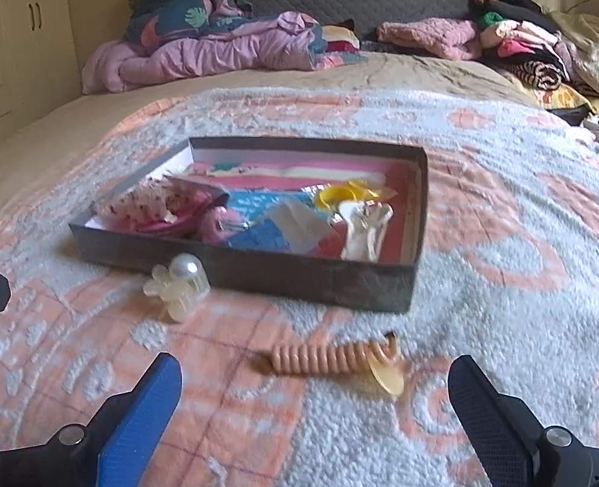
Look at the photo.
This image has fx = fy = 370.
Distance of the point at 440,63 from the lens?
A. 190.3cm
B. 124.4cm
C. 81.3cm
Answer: B
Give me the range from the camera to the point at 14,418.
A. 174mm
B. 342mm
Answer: A
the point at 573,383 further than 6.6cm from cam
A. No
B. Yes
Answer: B
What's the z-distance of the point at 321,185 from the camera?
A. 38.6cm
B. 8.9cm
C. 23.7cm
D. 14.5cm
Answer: A
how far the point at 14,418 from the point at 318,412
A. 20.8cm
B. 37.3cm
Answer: A
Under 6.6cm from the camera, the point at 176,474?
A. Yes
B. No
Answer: B
